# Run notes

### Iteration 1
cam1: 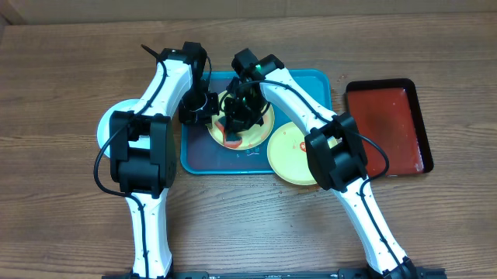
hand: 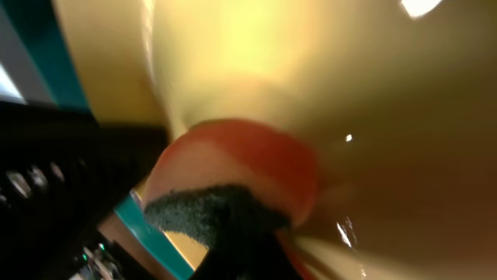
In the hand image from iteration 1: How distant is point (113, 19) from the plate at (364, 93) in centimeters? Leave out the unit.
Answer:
7.8
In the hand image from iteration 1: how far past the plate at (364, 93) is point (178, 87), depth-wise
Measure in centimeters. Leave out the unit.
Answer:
2.6

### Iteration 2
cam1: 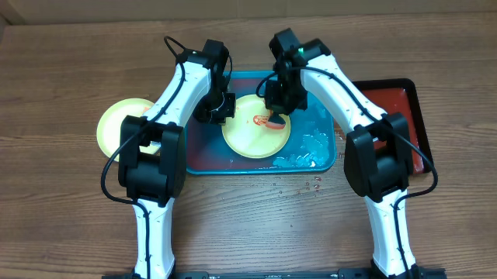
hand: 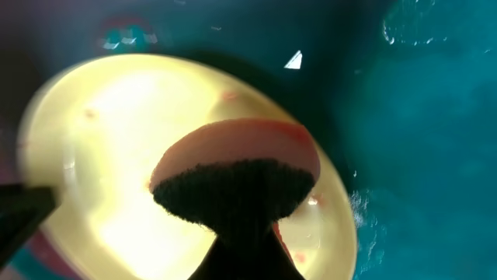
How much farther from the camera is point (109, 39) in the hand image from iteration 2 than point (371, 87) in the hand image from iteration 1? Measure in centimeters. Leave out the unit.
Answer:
7.3
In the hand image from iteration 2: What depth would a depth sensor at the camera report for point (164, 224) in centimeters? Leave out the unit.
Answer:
16.3
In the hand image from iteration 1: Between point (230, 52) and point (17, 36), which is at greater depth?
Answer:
point (17, 36)
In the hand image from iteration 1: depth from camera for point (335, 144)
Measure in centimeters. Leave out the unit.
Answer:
6.9
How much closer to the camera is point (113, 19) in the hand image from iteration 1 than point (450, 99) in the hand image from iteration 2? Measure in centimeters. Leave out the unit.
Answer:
2.2
